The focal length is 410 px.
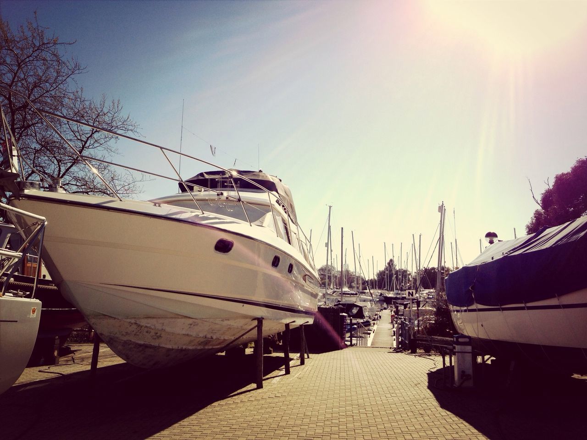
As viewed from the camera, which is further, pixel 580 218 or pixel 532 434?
pixel 580 218

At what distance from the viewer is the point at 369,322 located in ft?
94.2

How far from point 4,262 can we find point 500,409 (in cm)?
706

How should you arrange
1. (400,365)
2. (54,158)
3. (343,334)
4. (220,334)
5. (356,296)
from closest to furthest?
(220,334) → (400,365) → (54,158) → (343,334) → (356,296)

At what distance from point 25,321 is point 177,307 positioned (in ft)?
8.11

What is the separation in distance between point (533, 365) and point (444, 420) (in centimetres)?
302

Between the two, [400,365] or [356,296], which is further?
[356,296]

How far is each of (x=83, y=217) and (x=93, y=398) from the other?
315 cm

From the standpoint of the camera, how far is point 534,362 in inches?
278

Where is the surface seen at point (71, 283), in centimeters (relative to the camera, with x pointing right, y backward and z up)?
(-332, -614, -94)

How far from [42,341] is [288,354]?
20.2ft

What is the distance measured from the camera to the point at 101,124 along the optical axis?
1506cm

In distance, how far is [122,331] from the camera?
20.9 ft

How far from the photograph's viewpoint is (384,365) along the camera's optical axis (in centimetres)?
1084

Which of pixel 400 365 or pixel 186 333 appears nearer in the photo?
pixel 186 333

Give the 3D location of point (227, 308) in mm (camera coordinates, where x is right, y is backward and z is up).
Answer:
(-1115, -6965, -1496)

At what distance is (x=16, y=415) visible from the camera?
18.9 feet

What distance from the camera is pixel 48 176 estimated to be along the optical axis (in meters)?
13.8

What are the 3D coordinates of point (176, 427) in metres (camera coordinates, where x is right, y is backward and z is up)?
(-1.53, -5.38, -2.72)

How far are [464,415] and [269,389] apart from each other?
3510 millimetres

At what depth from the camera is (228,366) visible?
10.6 meters

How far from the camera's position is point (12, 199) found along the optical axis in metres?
5.84

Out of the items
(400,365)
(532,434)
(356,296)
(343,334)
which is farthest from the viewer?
(356,296)
